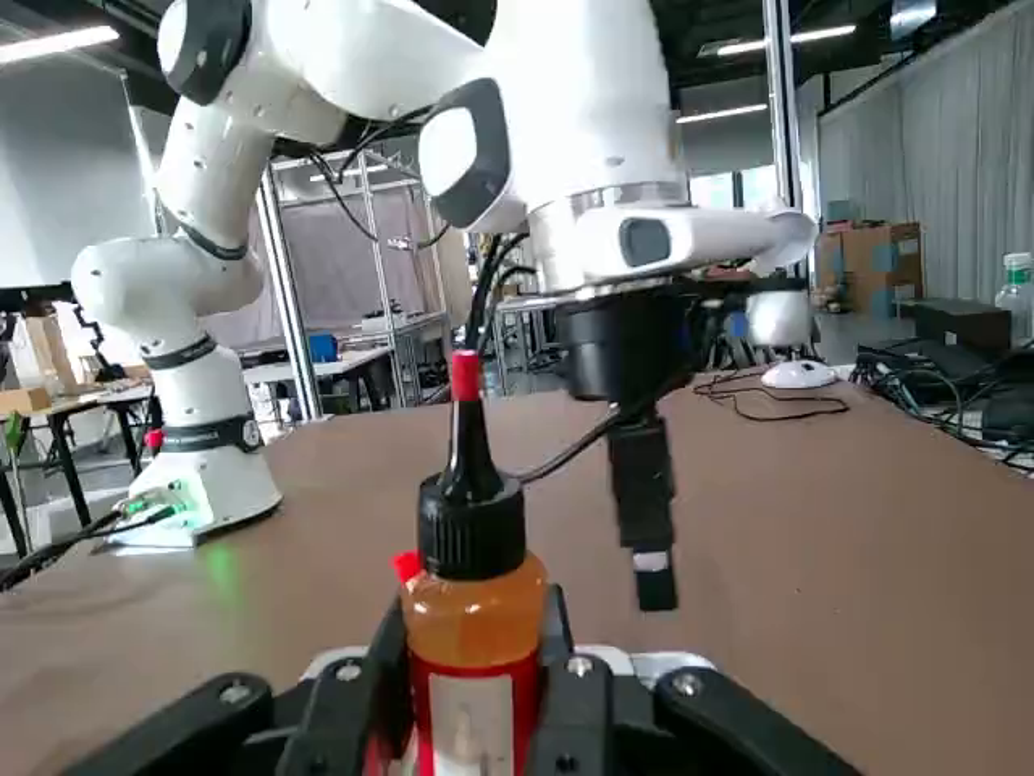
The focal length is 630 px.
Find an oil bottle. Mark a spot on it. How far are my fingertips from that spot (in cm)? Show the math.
Where the fingertips would meet: at (484, 610), depth ≈ 15.6 cm
Oil bottle: at (475, 598), depth ≈ 11.5 cm
Forward = object depth - fingertip depth = 11.5 - 15.6 = -4.1 cm
Right of the fingertips ≈ 0.1 cm
Down from the fingertips ≈ -1.6 cm
Distance = sqrt(forward^2 + right^2 + down^2) = sqrt((-4.1)^2 + 0.1^2 + (-1.6)^2) = 4.4 cm
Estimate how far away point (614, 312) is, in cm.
31.4
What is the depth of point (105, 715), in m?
0.48
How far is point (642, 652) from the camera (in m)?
0.47
